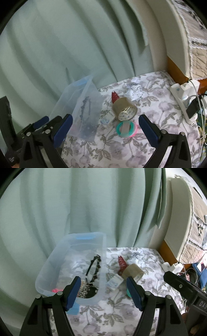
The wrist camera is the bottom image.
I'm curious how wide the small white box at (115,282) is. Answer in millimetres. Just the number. 48
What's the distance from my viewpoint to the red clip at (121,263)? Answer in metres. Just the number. 0.353
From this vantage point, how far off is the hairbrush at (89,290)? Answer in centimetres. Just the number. 27.4
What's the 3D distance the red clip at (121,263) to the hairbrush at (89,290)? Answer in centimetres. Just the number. 18.4
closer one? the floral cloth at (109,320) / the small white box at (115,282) floral cloth
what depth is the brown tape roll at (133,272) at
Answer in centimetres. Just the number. 28.0
